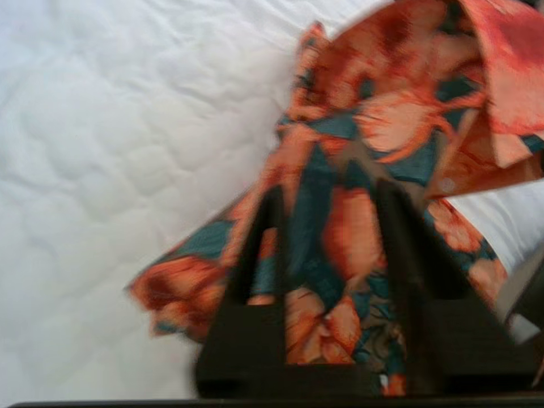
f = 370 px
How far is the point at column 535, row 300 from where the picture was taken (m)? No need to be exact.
0.51m
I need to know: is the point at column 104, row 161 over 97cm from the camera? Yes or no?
no
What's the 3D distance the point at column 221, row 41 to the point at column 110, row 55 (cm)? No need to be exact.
16cm
